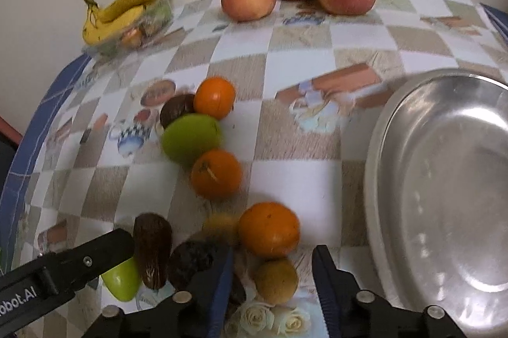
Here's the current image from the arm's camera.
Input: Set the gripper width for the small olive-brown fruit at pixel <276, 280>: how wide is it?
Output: 26mm.
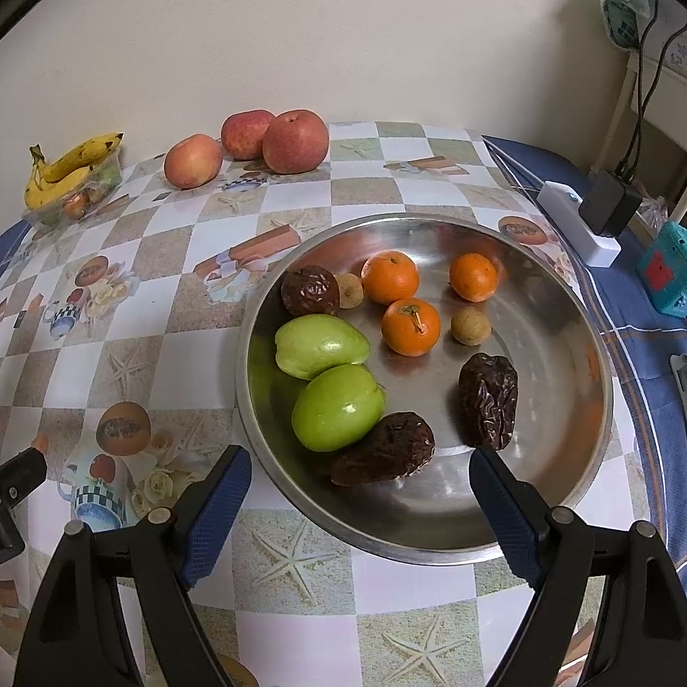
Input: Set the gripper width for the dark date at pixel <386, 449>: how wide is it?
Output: 27mm.
